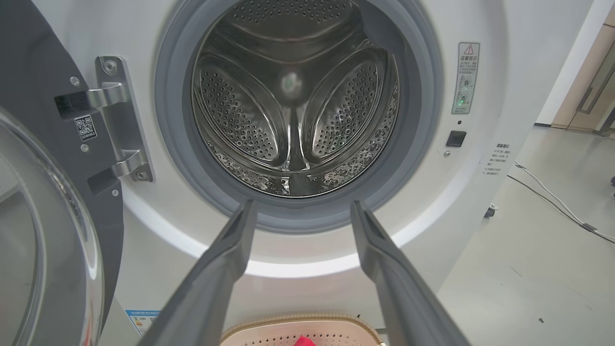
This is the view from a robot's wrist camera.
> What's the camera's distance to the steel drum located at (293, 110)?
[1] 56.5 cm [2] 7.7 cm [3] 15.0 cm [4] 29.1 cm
1
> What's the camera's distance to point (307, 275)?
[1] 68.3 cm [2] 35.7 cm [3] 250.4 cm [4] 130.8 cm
2
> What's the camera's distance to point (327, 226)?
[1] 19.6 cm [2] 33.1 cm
2
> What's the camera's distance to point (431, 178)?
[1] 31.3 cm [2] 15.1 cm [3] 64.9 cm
1
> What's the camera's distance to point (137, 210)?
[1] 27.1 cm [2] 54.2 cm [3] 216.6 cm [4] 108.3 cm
1
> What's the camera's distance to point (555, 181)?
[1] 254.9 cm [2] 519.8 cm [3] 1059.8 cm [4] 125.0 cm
4
